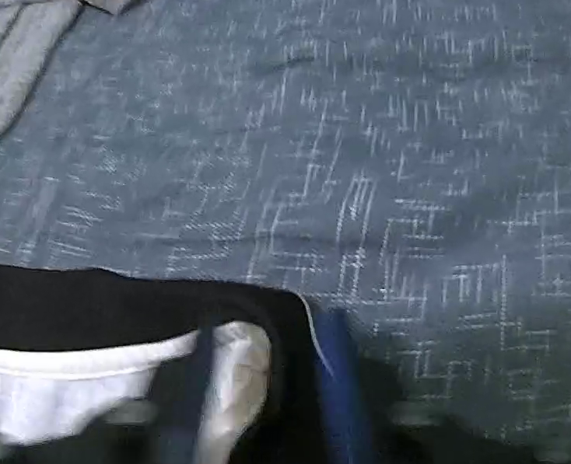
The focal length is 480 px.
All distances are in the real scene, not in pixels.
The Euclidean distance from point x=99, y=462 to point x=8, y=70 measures 278 millimeters.
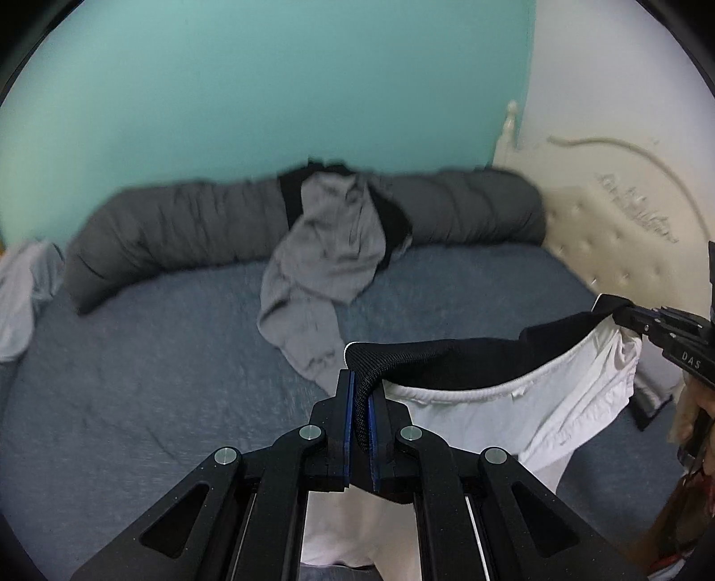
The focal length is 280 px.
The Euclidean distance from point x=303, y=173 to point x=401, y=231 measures 354 millimeters.
